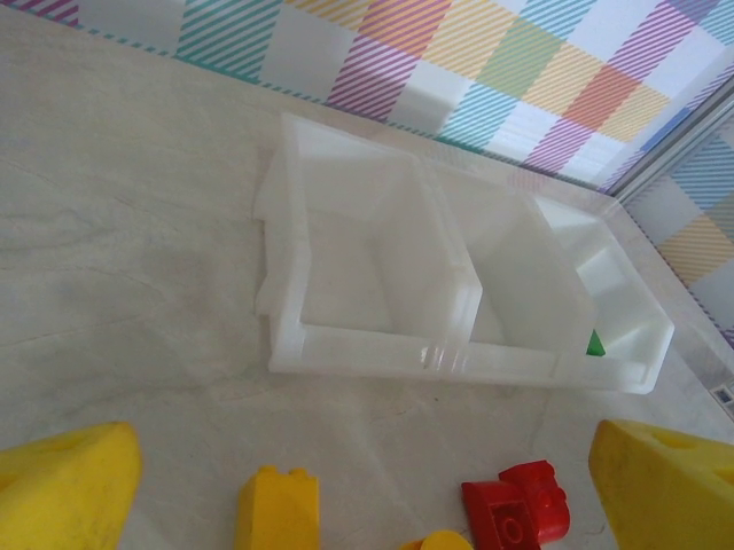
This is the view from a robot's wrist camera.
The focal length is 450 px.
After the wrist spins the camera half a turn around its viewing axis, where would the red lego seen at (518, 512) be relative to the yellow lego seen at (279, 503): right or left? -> left
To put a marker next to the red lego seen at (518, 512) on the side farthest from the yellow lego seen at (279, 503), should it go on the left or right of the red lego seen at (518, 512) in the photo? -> right
